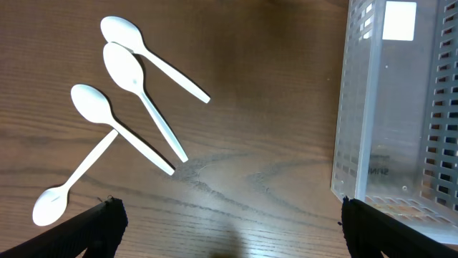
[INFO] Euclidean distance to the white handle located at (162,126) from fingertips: 216 mm
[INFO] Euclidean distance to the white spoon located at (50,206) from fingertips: 317 mm
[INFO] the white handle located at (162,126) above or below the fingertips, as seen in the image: above
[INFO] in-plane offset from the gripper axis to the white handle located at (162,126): left by 85 mm, down by 52 mm
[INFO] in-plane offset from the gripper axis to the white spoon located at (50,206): left by 234 mm, down by 150 mm
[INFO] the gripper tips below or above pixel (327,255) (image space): above
